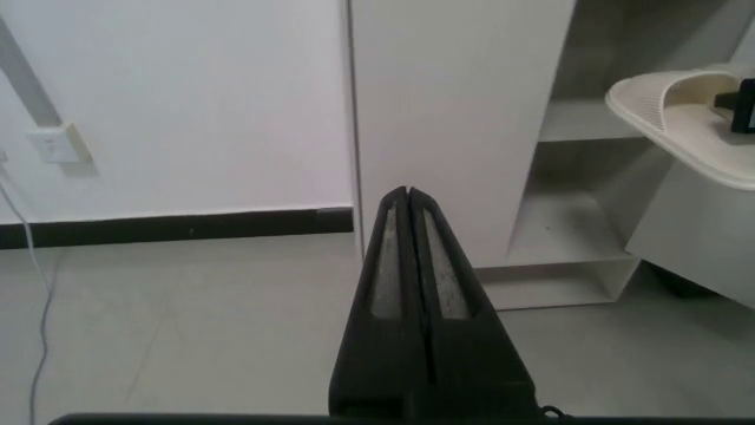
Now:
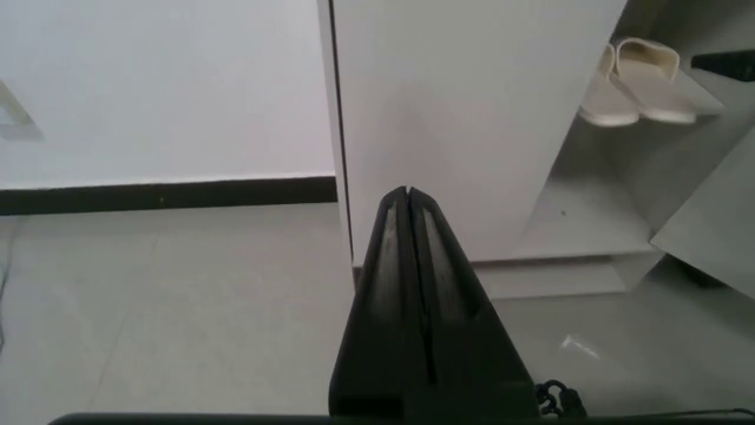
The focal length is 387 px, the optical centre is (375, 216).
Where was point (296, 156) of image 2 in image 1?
[314, 189]
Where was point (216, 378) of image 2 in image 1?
[241, 383]
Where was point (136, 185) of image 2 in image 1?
[171, 217]
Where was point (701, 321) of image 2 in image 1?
[682, 326]
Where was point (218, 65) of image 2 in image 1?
[253, 111]
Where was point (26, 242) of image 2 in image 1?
[69, 269]
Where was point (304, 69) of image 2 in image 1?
[324, 113]
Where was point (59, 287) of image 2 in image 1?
[98, 307]
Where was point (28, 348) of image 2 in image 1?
[69, 360]
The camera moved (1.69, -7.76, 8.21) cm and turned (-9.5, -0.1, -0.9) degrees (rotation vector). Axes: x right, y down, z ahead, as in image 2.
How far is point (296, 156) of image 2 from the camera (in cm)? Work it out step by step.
Same point in image 1: (314, 189)
Lens distortion: small
Without the rotation = (314, 189) rotated by (9.5, 0.1, 0.9) degrees = (314, 122)
Parallax in y = 122 - 156 = -34 px
Pixels from centre = 122 - 216 = -94 px
Depth = (focal length * move down - pixels from centre * move ahead) / parallax = (387 * (-7.76) - (-94) * 8.21) / (-34) = (-3003.12 - (-771.74)) / (-34) = -2231.38 / (-34) = 65.6 cm
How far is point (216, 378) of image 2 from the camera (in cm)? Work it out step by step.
Same point in image 1: (241, 383)
Lens distortion: small
Without the rotation = (241, 383) rotated by (9.5, 0.1, 0.9) degrees = (247, 309)
Parallax in y = 309 - 378 = -69 px
Pixels from centre = 309 - 216 = 93 px
Depth = (focal length * move down - pixels from centre * move ahead) / parallax = (387 * (-7.76) - 93 * 8.21) / (-69) = (-3003.12 - 763.53) / (-69) = -3766.65 / (-69) = 54.6 cm
